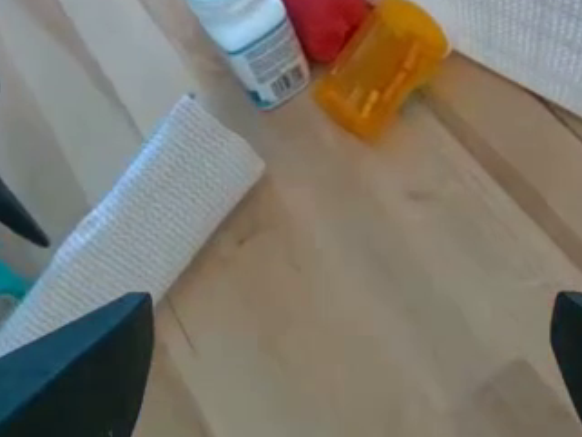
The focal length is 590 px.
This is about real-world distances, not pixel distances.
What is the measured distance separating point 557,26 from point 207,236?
183 mm

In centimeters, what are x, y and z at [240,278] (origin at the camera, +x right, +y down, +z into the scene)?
(-2.5, 3.0, 29.6)

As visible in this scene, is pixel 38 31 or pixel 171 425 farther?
pixel 38 31

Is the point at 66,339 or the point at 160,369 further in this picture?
the point at 160,369

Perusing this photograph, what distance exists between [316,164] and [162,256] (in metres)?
0.09

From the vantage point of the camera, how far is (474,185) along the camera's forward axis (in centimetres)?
27.9

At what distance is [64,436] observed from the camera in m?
0.07

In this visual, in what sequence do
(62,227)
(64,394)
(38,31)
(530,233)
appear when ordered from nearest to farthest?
(64,394) < (530,233) < (62,227) < (38,31)

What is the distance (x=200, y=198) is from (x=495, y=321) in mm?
146

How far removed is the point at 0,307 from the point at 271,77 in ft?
0.58

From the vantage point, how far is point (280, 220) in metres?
0.30

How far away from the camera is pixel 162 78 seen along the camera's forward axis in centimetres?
35.7

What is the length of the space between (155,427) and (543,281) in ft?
0.62

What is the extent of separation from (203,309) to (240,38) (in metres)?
0.13

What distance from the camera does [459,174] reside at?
0.28 metres

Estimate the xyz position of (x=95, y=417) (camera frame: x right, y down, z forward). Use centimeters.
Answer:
(-2.7, 2.8, 8.3)

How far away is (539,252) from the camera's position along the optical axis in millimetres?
259

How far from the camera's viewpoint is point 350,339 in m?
0.27

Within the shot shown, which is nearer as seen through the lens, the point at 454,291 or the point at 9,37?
the point at 454,291

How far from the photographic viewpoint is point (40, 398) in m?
0.07

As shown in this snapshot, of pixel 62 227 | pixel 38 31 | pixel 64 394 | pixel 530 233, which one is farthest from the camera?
pixel 38 31

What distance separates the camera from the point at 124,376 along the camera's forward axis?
0.303 ft

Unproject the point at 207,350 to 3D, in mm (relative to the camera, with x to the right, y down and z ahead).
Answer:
(-40, 64, 286)
